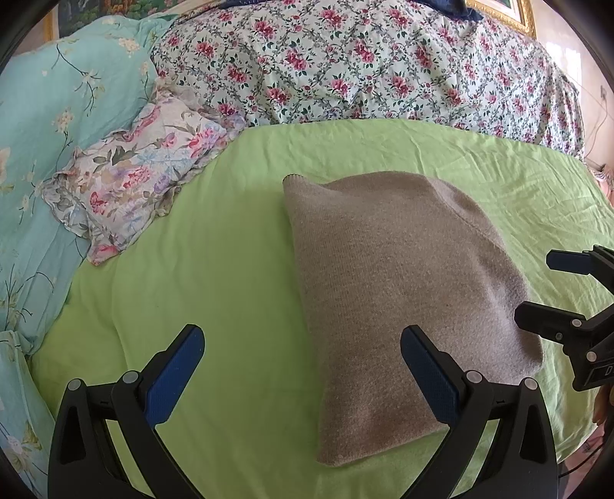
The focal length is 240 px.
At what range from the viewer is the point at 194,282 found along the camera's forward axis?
0.899 feet

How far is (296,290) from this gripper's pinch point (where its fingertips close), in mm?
119

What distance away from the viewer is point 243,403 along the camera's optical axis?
0.176 meters

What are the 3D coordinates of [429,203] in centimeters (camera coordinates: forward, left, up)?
(23.3, -14.1, 6.1)

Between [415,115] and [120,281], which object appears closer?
[120,281]

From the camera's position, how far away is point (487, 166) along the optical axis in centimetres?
36.6

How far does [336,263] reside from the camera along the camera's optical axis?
7.43 inches

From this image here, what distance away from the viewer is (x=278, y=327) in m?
0.222

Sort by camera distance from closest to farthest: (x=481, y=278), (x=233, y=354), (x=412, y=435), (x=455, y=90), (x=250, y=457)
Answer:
(x=412, y=435) → (x=250, y=457) → (x=481, y=278) → (x=233, y=354) → (x=455, y=90)

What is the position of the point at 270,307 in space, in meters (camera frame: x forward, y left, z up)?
(0.238, 0.032, -0.049)

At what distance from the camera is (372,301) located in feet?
0.525

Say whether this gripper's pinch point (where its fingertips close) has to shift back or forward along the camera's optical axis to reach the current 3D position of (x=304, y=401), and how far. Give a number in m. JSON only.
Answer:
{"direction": "forward", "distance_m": 0.042}

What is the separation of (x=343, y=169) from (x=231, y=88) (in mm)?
350

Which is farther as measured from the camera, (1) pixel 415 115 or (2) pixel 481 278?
(1) pixel 415 115

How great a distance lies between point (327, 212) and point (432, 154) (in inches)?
12.53

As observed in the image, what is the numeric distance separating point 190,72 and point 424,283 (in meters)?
0.637

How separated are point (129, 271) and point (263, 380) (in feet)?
0.891

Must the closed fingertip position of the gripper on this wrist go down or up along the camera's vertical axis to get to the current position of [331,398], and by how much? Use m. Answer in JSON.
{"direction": "down", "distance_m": 0.057}

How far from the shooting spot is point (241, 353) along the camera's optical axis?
0.209m

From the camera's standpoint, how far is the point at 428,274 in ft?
0.560

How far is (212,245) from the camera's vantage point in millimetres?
314

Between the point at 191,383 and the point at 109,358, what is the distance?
0.417 ft

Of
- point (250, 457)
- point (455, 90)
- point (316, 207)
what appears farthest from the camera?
point (455, 90)

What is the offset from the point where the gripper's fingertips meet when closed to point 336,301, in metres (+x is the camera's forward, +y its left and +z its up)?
(0.038, -0.025, 0.004)

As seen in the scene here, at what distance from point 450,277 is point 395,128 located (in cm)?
41.7

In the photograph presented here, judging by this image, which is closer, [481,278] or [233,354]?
[481,278]

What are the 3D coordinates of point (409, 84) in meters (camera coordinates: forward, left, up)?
(0.397, -0.248, 0.403)
